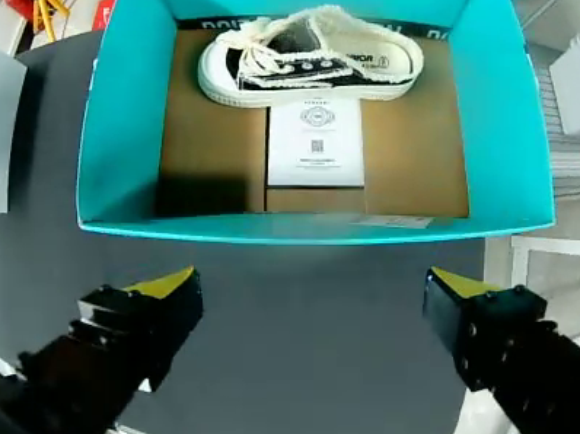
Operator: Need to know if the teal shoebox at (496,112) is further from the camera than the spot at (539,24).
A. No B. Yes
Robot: A
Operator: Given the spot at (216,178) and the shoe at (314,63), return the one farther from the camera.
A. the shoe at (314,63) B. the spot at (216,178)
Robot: B
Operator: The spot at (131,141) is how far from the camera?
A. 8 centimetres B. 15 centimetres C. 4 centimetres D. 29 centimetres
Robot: D
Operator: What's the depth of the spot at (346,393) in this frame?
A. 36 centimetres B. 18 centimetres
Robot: A
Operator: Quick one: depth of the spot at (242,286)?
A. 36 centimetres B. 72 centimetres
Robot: A
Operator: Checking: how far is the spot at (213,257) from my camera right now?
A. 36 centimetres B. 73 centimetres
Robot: A
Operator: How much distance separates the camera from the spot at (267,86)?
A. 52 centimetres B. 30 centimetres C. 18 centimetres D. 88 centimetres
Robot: B
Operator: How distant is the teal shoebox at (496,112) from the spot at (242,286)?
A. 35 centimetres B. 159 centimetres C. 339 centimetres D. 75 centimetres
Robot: A
